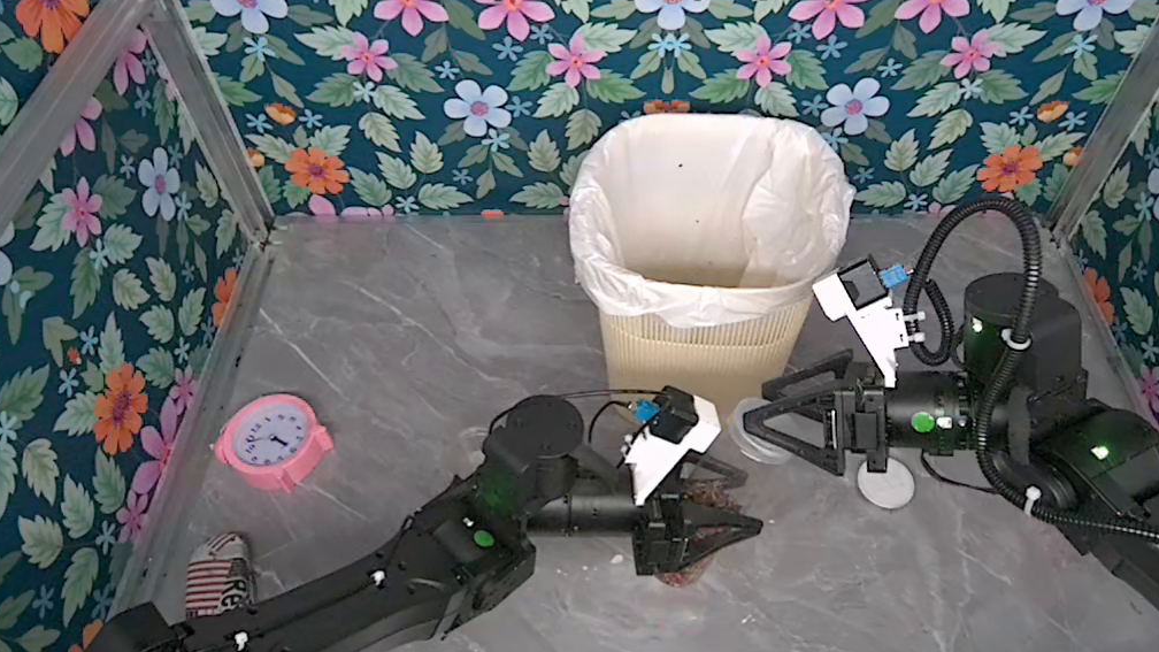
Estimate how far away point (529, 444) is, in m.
0.594
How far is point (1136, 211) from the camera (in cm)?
110.7
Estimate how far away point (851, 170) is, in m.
1.194
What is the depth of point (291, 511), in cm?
94.8
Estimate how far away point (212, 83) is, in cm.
107.6
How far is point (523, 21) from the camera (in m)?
1.019
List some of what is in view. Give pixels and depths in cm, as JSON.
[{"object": "pink alarm clock", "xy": [273, 442], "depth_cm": 97.3}]
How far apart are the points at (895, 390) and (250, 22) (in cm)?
86.2
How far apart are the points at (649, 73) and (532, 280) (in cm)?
31.8
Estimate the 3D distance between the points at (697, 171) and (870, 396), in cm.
42.5
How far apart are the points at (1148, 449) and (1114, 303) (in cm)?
74.2
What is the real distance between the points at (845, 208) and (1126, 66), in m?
0.513
